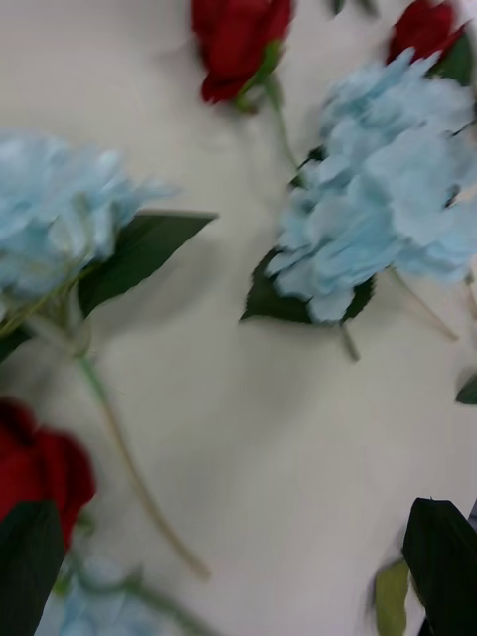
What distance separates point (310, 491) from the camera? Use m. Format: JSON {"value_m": 0.315}
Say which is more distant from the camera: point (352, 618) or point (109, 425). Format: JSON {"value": "point (352, 618)"}
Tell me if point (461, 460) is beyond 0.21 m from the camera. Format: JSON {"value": true}
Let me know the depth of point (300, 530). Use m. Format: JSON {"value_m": 0.306}
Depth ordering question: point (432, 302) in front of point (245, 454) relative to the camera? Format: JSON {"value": false}
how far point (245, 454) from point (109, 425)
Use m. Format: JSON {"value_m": 0.104}
